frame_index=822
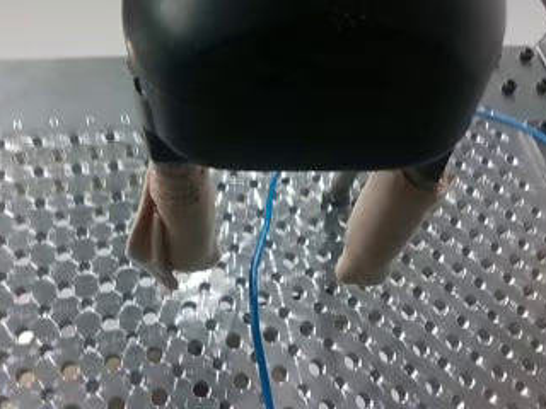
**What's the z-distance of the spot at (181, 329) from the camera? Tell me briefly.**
26.1 centimeters or so.

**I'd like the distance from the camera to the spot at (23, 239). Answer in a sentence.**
I'd say 26.7 centimeters.

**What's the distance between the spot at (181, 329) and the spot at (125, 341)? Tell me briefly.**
Close to 2.8 centimeters.

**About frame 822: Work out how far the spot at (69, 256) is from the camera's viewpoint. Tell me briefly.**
Roughly 27.0 centimeters from the viewpoint.

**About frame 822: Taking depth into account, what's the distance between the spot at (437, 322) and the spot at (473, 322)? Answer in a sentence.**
That's roughly 2.2 centimeters.

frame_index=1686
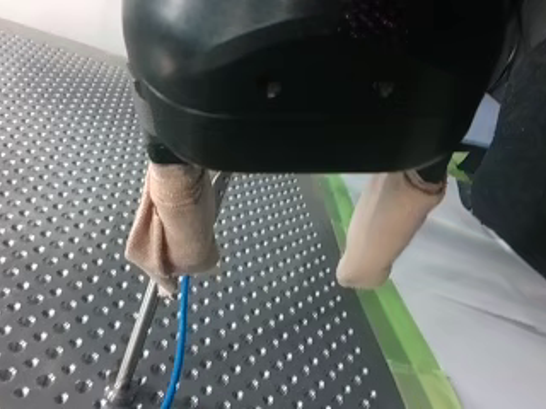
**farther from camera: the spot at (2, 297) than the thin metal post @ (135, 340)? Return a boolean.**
True

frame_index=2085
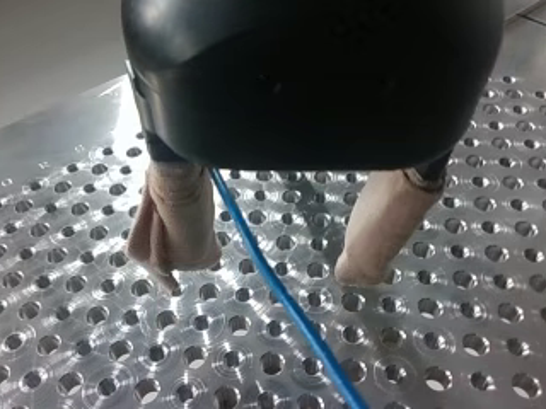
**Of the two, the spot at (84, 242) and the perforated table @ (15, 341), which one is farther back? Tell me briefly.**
The spot at (84, 242), by depth.

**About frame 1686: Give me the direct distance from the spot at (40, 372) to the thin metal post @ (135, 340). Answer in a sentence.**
I'd say 6.1 centimeters.

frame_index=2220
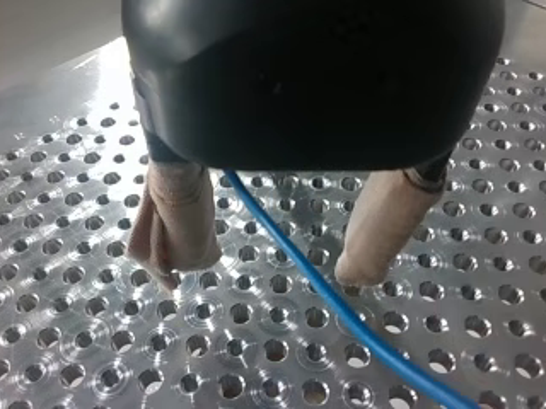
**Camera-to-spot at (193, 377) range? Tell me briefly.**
Depth: 17.8 centimeters.

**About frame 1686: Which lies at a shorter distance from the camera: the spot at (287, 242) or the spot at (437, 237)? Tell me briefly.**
The spot at (287, 242).

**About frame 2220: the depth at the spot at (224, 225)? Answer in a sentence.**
That's 22.6 centimeters.

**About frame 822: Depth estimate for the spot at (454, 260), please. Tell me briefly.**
Maybe 31.4 centimeters.

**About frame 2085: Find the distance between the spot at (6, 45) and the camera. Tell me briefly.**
Looks like 174.9 centimeters.

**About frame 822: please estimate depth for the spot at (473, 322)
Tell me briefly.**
Close to 29.7 centimeters.

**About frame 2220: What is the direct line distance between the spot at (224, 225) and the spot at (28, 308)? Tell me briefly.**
Just about 8.5 centimeters.

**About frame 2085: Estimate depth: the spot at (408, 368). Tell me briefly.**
18.0 centimeters, roughly.

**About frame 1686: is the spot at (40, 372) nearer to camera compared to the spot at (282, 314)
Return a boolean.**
True

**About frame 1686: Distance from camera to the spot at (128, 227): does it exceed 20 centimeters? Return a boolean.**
True

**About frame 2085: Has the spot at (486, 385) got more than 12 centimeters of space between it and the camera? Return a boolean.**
True

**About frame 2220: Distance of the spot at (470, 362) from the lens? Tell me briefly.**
Roughly 17.8 centimeters from the viewpoint.

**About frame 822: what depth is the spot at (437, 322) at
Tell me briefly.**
Roughly 29.2 centimeters.

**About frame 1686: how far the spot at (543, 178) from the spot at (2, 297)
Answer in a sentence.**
That's roughly 72.5 centimeters.

